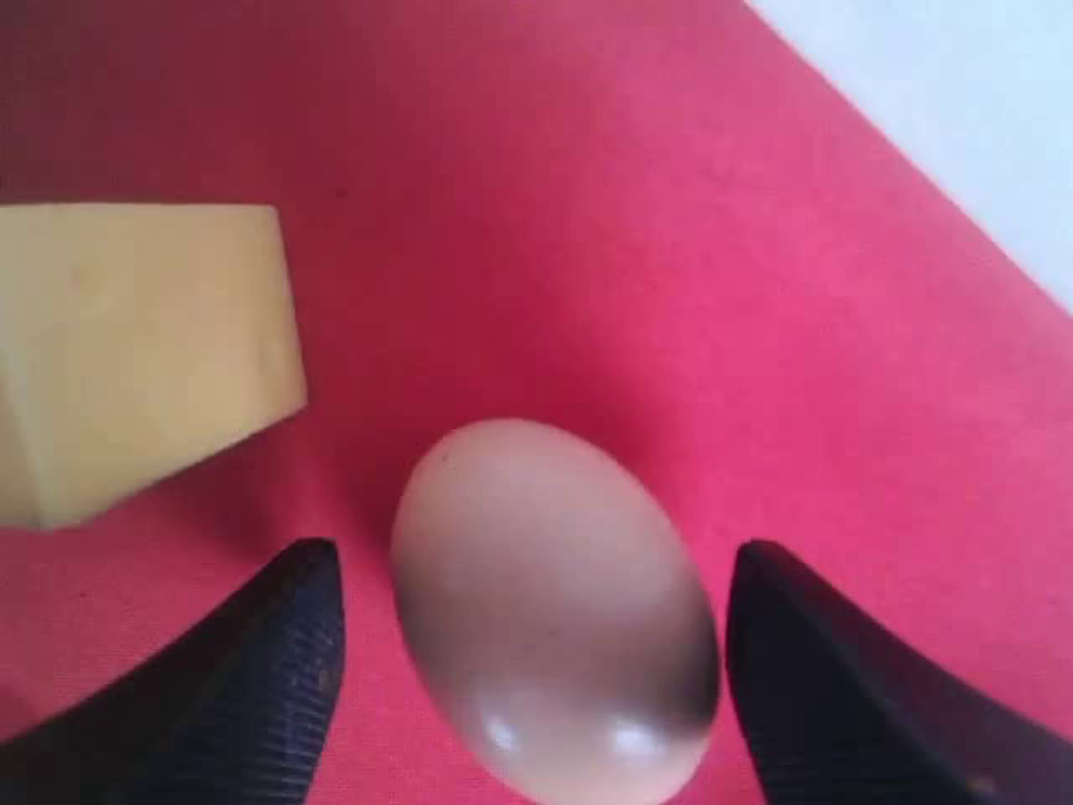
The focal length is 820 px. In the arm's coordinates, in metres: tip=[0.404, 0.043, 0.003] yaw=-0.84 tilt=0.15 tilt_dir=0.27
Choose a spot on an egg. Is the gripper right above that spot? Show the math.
Egg: pixel (554, 606)
Spot straight below the gripper: (543, 602)
Offset right in the picture ~ -0.001 m
Offset up in the picture ~ 0.009 m
Picture right, in the arm's axes = (cos(yaw), sin(yaw)) = (cos(-0.84), sin(-0.84)) = (0.667, -0.745)
Picture up, in the arm's axes = (-sin(yaw), cos(yaw)) = (0.745, 0.667)
Move = offset right * picture right + offset up * picture up = -0.001 * (0.667, -0.745) + 0.009 * (0.745, 0.667) = (0.006, 0.007) m
Target = tip + move = (0.404, 0.043) + (0.006, 0.007) = (0.410, 0.050) m
Distance to move = sqrt(0.006**2 + 0.007**2) = 0.009 m
Lined up (within 0.02 m)? 0.009 < 0.02, so yes
